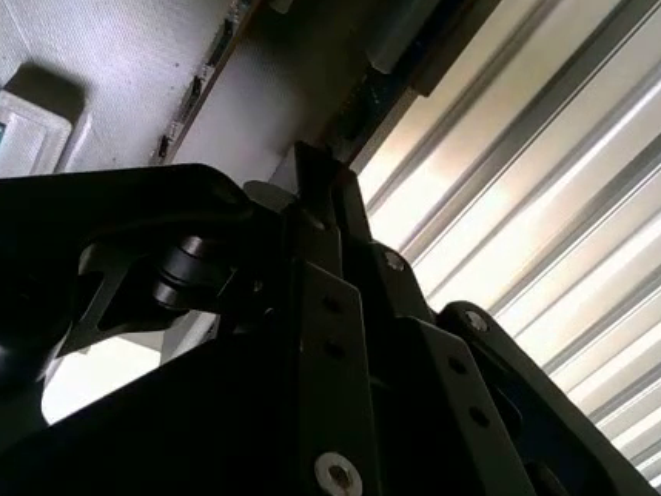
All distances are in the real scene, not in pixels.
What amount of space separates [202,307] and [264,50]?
0.066 m

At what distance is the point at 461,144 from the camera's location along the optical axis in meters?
0.171

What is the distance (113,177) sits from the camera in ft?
0.325

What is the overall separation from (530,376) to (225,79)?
9.5 centimetres

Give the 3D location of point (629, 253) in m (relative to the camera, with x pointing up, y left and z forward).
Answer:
(-0.001, -0.095, 0.202)

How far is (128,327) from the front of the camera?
0.366 feet

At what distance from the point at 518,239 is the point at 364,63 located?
3.13 inches

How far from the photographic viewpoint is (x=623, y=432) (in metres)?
0.261

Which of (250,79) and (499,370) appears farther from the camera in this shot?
(250,79)

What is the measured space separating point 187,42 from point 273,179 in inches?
1.63

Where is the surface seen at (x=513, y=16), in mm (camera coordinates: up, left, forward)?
(57, -45, 150)

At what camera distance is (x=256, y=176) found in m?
0.164

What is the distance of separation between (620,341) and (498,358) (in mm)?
141

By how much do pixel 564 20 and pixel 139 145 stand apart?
0.112 m

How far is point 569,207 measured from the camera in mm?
188

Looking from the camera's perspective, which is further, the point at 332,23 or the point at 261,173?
the point at 261,173

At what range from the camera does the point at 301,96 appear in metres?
0.152

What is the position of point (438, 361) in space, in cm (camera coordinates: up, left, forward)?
(-1.6, -1.5, 9.0)

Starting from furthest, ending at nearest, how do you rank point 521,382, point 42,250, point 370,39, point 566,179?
1. point 566,179
2. point 370,39
3. point 521,382
4. point 42,250

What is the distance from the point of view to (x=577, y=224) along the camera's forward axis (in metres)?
0.192

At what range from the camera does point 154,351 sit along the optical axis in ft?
0.680

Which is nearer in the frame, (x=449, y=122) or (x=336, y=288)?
(x=336, y=288)

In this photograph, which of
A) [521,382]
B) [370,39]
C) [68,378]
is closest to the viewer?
[521,382]
